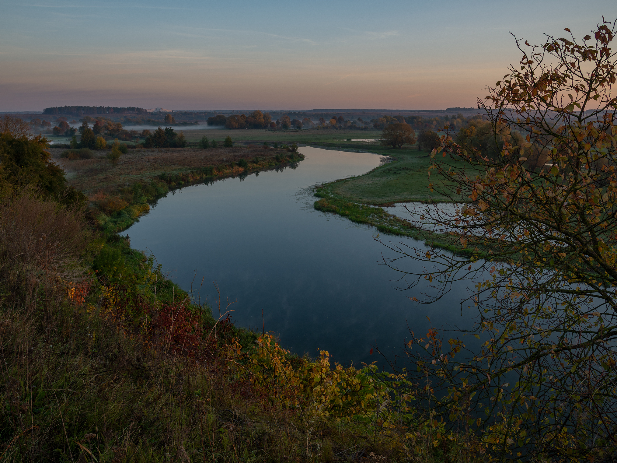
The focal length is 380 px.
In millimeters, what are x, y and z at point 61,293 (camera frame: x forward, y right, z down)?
(5118, -3443, 864)

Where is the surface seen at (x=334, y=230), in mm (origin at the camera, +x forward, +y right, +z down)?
(24646, 1607, -39)

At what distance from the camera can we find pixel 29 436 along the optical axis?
268cm

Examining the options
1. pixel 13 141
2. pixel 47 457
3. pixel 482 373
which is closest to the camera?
pixel 47 457

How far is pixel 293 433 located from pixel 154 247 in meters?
19.8

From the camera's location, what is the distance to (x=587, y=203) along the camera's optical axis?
4.09m

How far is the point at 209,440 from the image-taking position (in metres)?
3.15

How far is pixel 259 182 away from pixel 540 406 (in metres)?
40.5

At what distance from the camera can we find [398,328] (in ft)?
44.4

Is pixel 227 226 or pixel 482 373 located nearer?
pixel 482 373

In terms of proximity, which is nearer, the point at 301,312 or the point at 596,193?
the point at 596,193

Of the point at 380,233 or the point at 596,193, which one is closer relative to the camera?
the point at 596,193

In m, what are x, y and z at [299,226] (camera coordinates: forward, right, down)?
(25.78, -0.65, -0.35)

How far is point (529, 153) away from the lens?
13.5 ft

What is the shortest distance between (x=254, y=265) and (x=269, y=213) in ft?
35.0

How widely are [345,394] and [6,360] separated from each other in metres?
5.24

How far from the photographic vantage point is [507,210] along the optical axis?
13.6 feet

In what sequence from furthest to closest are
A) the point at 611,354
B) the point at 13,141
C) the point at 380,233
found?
the point at 380,233
the point at 13,141
the point at 611,354

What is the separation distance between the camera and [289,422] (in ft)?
11.6

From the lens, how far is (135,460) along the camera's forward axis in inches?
107

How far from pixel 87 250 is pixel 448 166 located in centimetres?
1187

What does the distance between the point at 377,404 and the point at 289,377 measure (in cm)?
142

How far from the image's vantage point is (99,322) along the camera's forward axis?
16.6ft
